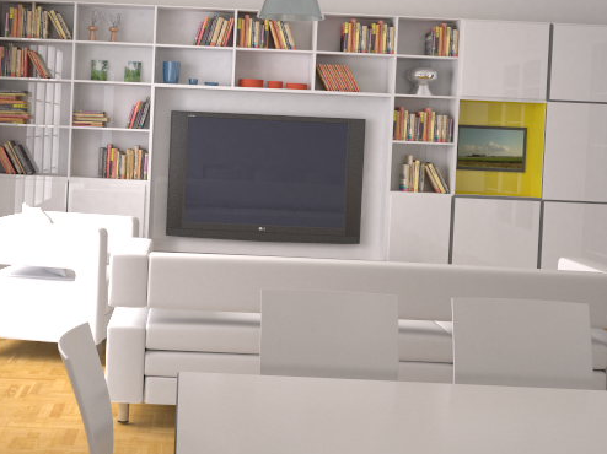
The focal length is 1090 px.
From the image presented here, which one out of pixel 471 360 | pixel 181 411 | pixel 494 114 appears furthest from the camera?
pixel 494 114

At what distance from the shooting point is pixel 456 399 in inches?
129

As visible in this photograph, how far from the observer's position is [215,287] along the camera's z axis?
529 cm

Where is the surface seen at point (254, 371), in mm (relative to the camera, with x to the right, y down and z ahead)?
(-240, 699, 5351)

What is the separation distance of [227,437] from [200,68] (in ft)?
22.4

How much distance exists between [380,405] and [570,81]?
669 centimetres

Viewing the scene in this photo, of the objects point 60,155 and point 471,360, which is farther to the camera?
point 60,155

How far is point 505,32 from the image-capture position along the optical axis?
362 inches

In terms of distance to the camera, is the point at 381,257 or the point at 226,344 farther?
the point at 381,257

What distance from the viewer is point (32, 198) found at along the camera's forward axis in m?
8.90

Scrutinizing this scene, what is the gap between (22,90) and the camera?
9.09m

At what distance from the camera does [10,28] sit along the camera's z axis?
28.9 ft

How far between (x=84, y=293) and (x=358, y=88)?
354 centimetres

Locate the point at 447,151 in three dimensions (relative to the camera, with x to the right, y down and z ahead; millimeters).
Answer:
(1222, -651, 9469)

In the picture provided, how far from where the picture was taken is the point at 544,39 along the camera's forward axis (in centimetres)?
922

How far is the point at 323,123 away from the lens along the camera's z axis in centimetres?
932

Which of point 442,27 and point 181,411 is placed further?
point 442,27

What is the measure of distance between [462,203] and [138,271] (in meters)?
4.57

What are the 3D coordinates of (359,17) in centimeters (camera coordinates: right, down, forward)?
(47, -178, 925)

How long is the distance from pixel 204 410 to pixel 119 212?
244 inches

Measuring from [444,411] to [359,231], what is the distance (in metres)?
6.35

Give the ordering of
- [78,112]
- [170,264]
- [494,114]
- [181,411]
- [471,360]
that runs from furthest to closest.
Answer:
[494,114] > [78,112] > [170,264] > [471,360] > [181,411]

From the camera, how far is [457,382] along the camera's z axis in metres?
3.82
